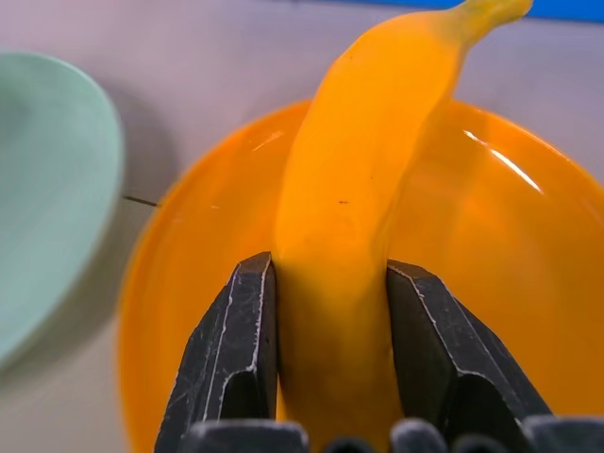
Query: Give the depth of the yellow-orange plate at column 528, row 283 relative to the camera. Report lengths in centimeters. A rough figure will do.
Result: 15
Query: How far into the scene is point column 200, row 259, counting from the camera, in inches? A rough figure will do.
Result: 6
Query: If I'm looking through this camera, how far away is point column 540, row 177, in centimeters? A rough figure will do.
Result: 16
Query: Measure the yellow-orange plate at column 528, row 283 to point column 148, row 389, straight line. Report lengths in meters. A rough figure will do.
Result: 0.15
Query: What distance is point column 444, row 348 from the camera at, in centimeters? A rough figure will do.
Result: 6
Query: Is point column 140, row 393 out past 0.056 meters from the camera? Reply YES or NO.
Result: YES.
